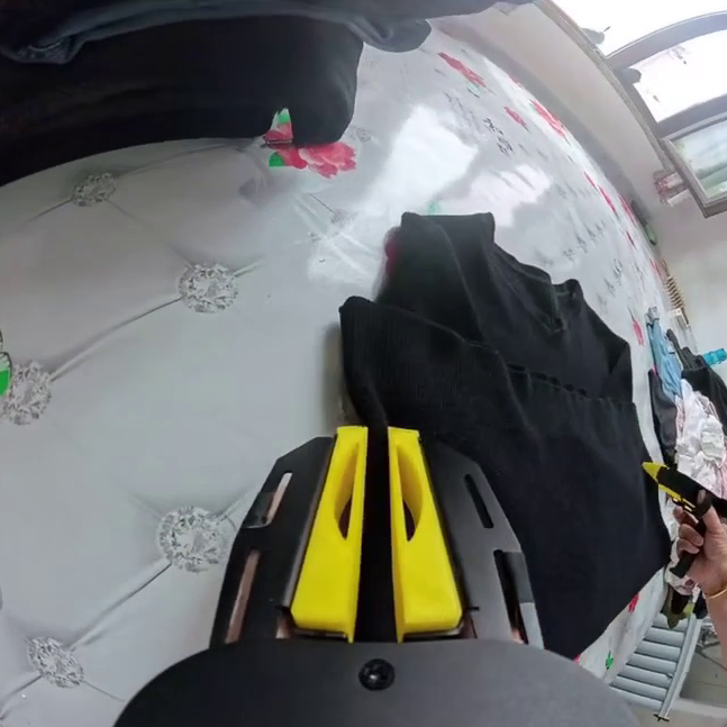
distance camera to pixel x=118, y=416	0.149 metres
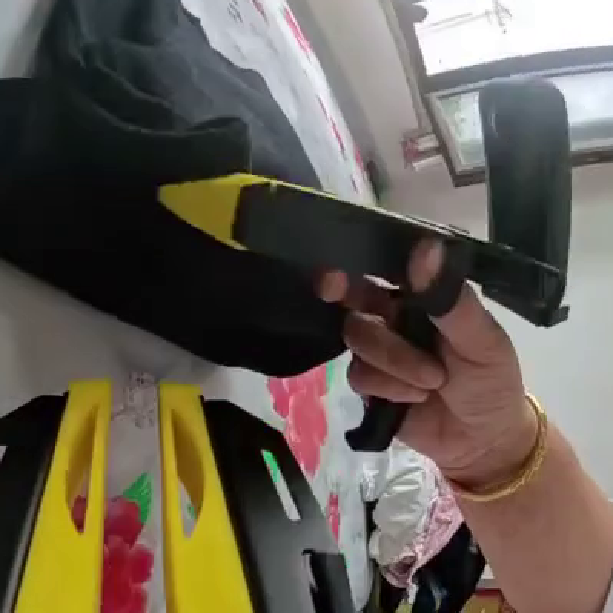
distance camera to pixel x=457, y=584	1.058 metres
